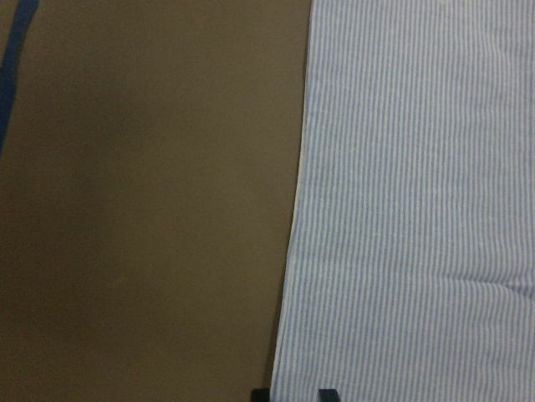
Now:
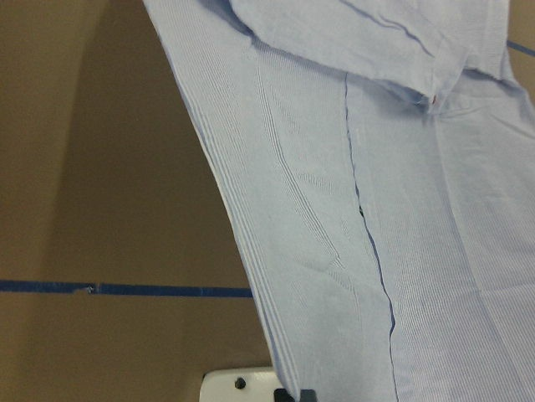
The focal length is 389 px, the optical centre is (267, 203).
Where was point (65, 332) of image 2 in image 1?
out of view
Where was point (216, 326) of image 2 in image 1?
out of view
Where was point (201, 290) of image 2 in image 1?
out of view
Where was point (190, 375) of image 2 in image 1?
out of view
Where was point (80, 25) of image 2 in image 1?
out of view
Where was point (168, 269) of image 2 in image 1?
out of view
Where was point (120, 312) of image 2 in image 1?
out of view
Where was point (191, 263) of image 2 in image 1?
out of view
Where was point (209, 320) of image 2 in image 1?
out of view
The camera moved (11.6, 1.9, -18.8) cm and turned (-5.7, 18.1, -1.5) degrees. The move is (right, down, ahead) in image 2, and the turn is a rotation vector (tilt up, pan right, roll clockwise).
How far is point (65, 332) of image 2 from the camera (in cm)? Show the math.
Match in image 1: out of view, so can't triangulate
Depth by eye ≈ 32.7 cm
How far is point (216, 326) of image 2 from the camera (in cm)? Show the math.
Match in image 1: out of view, so can't triangulate
Depth by eye ≈ 36.9 cm
